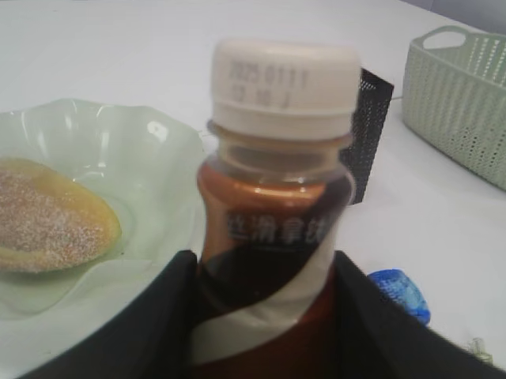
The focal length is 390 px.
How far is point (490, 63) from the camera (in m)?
0.46
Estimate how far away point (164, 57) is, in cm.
57.4
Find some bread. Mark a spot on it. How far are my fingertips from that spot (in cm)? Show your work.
Where the fingertips would meet: at (260, 278), depth ≈ 12.0 cm
Bread: at (57, 225), depth ≈ 22.3 cm
Ahead = object depth - fingertip depth = 22.3 - 12.0 = 10.3 cm
Right of the fingertips ≈ -11.4 cm
Down from the fingertips ≈ -0.4 cm
Straight-line distance = sqrt(ahead^2 + right^2 + down^2) = sqrt(10.3^2 + (-11.4)^2 + (-0.4)^2) = 15.4 cm
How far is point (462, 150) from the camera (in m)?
0.37
